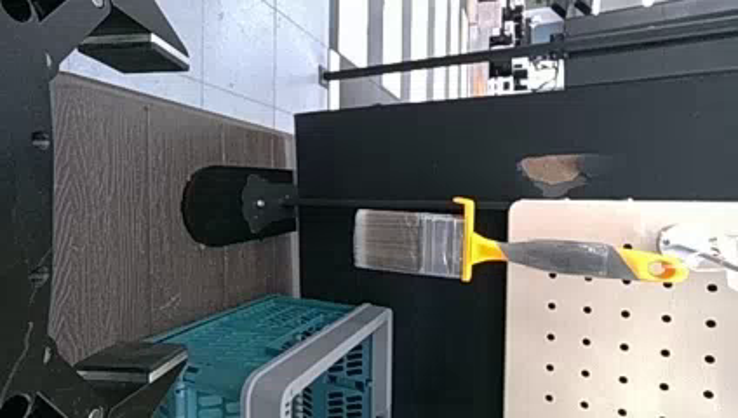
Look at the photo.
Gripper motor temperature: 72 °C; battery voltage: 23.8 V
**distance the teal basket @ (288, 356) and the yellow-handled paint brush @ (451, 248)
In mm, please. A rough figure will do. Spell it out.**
one hundred forty-six millimetres

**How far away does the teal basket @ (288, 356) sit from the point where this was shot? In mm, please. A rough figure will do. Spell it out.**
two hundred sixty-six millimetres

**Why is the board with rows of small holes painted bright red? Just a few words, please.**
It isn't red; it's beige.

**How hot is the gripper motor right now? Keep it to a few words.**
It's at 72 °C.

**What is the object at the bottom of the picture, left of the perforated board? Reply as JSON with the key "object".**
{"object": "basket"}

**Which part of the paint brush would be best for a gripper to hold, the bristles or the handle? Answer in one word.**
Handle

